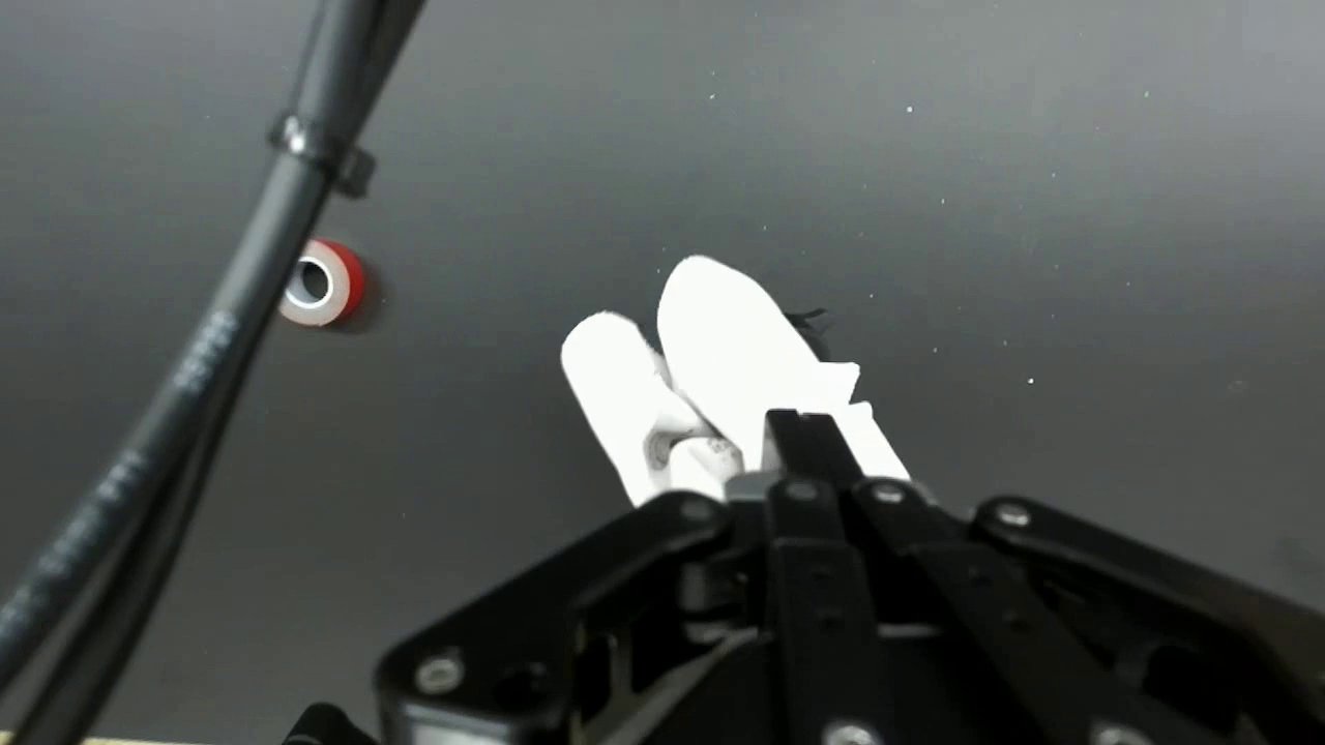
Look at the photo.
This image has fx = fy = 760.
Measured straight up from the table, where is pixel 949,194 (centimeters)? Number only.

0.0

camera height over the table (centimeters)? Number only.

49.3

